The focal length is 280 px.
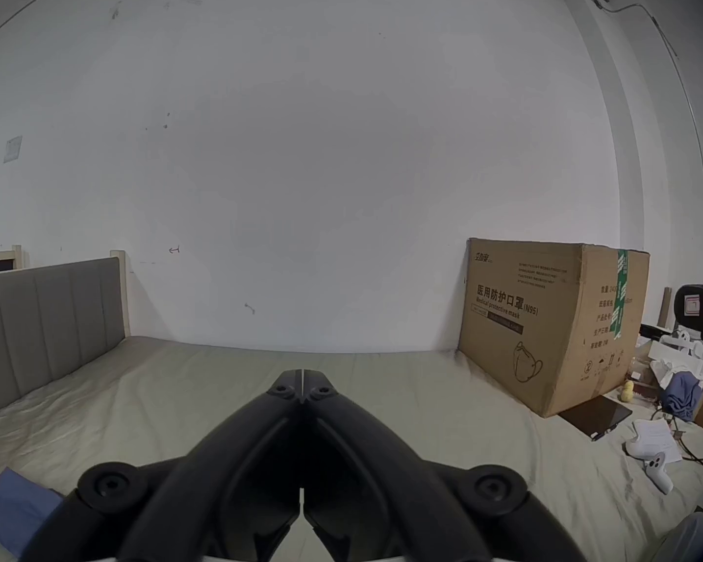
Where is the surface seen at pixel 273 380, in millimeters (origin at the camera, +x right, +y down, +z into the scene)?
(-238, 326, 837)

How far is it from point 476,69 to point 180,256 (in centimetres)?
165.6

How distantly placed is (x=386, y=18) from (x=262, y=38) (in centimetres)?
61.7

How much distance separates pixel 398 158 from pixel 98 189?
1.360 metres

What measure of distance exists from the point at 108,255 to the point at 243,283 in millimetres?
667

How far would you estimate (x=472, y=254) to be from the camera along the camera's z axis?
1.154 meters

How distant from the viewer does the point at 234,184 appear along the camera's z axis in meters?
0.977

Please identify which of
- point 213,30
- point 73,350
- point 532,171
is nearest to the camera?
point 73,350

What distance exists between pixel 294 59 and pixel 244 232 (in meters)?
0.795

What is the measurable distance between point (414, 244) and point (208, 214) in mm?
849

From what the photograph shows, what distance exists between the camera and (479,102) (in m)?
1.076

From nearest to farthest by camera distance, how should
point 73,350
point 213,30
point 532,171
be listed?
point 73,350
point 213,30
point 532,171

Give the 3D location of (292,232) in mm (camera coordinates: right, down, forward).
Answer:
(-225, -187, 1048)

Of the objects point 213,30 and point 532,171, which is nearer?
point 213,30

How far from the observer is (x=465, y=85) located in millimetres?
1054

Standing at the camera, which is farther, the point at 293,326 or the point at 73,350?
the point at 293,326

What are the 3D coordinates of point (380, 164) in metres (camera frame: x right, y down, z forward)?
(0.128, -0.465, 1.059)

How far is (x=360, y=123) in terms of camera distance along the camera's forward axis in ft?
3.339

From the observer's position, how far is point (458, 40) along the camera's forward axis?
3.312ft

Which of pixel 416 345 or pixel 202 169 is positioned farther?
pixel 416 345

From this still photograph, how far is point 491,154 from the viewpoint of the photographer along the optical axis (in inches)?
44.29

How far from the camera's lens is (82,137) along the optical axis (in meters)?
0.778

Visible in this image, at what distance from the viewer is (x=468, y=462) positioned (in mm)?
515
